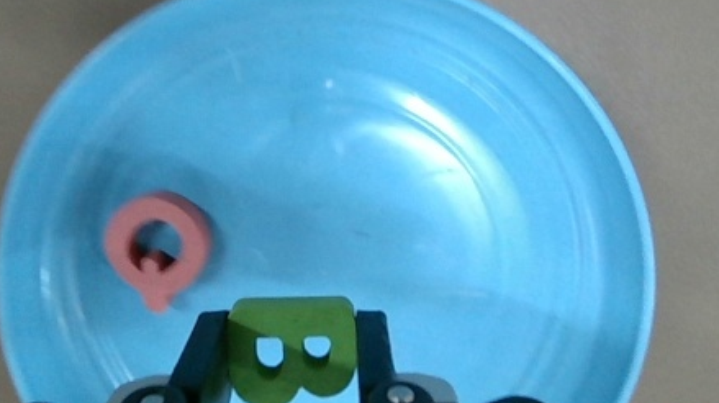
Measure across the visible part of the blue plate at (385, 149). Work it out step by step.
Real size ≈ 18.6 cm
Edges: (8, 185), (645, 209)
Size in pixels = √((645 − 8)² + (209 − 185)²) = 637 px
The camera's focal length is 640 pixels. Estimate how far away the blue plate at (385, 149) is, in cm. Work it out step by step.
Distance from the camera = focal length × real size / size in pixels = 640 × 18.6 / 637 = 18.7 cm
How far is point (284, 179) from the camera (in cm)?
20.1
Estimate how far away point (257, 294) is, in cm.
20.7
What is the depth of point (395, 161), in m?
0.200
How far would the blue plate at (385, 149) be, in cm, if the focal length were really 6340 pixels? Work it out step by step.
Distance from the camera = focal length × real size / size in pixels = 6340 × 18.6 / 637 = 185.1 cm
